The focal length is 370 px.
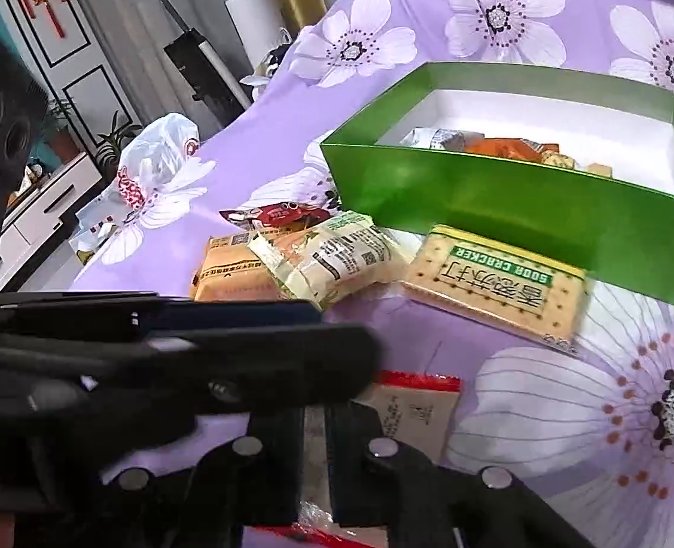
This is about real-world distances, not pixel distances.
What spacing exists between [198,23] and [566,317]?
5.769 ft

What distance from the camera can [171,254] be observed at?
33.4 cm

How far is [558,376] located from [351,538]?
122 millimetres

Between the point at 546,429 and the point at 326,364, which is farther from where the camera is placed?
the point at 546,429

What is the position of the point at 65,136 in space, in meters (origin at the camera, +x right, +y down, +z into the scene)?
(-1.592, -0.833, 1.626)

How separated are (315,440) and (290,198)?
0.244 metres

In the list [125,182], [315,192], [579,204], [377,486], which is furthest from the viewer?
[125,182]

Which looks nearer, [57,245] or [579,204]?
[579,204]

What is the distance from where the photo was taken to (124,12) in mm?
1377

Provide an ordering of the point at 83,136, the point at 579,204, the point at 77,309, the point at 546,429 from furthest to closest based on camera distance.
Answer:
the point at 83,136 > the point at 579,204 > the point at 546,429 > the point at 77,309

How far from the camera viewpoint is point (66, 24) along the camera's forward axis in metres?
1.398

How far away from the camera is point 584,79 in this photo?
0.246m

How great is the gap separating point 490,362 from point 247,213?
0.218 m

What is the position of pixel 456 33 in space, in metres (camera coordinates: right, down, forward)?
(0.203, -0.396, 0.489)

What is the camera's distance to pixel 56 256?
1619 mm

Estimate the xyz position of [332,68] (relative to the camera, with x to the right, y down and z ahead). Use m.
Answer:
(-0.003, -0.386, 0.614)

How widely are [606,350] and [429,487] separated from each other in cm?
15.0

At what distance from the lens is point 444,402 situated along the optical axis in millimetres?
153

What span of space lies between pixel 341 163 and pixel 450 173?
8.2cm

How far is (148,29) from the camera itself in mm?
1408

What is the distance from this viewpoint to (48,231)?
157.3 cm

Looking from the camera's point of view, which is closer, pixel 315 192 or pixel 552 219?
pixel 552 219

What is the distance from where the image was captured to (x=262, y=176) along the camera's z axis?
0.395 meters
